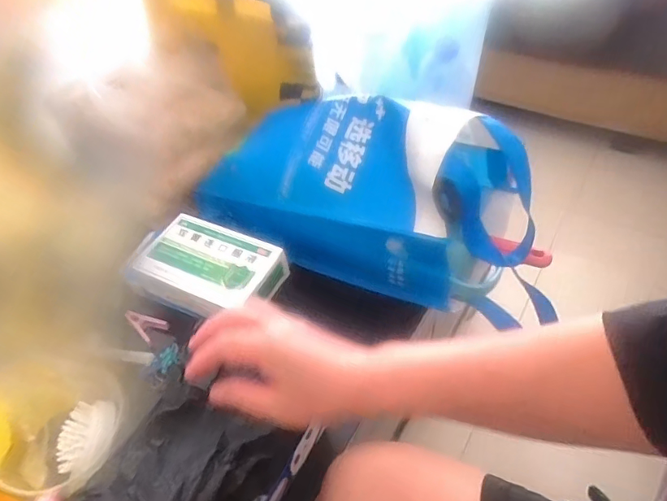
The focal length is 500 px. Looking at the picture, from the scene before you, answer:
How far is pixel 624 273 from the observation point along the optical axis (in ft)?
4.323

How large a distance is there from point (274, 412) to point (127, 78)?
0.447 meters

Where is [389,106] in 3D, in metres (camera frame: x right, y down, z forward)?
(0.060, -0.153, 0.532)

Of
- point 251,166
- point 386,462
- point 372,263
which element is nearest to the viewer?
point 386,462

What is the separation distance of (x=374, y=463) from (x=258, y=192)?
1.019 ft

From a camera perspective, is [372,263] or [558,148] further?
[558,148]

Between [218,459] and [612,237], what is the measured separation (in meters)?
1.280

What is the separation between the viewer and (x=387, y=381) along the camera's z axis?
0.332 metres

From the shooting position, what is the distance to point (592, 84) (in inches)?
50.60

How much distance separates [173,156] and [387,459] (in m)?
0.420

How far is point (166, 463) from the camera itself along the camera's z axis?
381 millimetres

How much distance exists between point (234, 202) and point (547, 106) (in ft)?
3.541

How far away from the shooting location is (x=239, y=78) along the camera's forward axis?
25.57 inches

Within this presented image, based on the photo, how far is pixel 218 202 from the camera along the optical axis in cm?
61.1

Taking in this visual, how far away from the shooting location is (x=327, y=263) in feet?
1.831

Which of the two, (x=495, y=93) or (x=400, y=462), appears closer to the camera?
(x=400, y=462)

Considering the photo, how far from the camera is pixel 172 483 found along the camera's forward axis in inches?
14.53

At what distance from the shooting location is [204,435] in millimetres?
401

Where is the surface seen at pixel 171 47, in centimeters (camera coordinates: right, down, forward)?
(-19.2, -24.0, 58.8)

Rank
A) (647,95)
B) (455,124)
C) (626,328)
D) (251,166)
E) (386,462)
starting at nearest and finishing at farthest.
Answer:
(626,328)
(386,462)
(455,124)
(251,166)
(647,95)

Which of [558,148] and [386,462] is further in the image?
[558,148]

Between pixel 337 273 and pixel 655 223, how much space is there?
112.0cm

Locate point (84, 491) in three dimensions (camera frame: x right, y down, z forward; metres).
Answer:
(-0.188, 0.182, 0.375)
